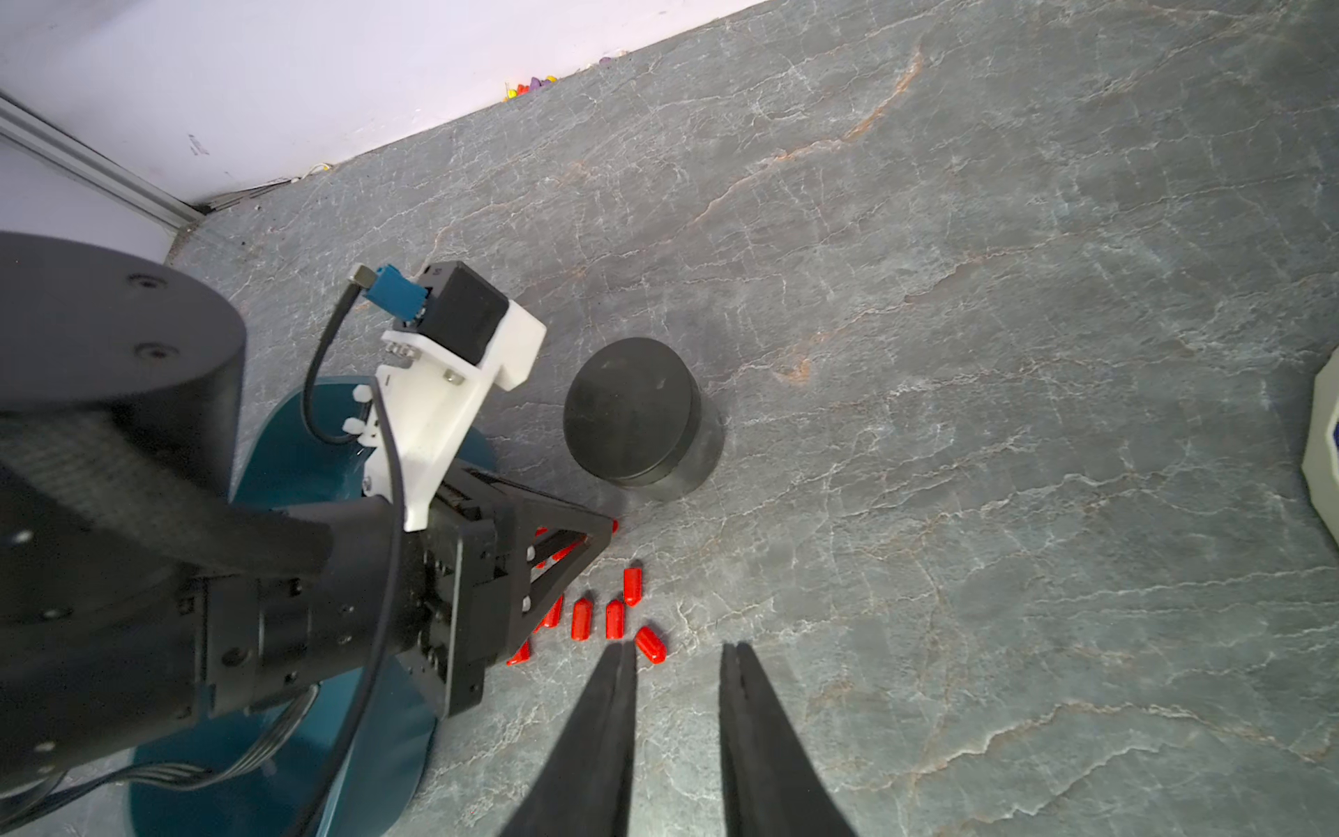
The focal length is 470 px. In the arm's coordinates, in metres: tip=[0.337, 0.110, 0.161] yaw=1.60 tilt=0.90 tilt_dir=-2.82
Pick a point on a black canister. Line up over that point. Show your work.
Black canister: at (644, 431)
Spot straight below the gripper: (780, 639)
Gap right in the image ~ -0.048 m
Gap up in the image ~ 0.082 m
Image right, in the arm's axes = (cos(yaw), sin(yaw)) = (cos(1.60), sin(1.60)) = (-0.029, 1.000)
Image up, in the arm's axes = (-sin(yaw), cos(yaw)) = (-1.000, -0.029)
Move = gap right * image right + gap up * image up = -0.048 * (-0.029, 1.000) + 0.082 * (-1.000, -0.029) = (-0.081, -0.050) m
Target = tip + move = (0.337, 0.110) + (-0.081, -0.050) = (0.256, 0.060) m
Length of the move = sqrt((-0.081)**2 + (-0.050)**2) = 0.095 m
Lined up before the move (within 0.02 m)? 0.095 >= 0.02, so no
